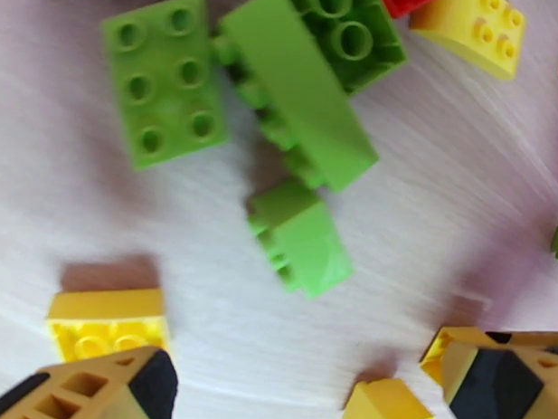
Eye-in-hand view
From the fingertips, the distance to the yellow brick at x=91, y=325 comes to four inches.
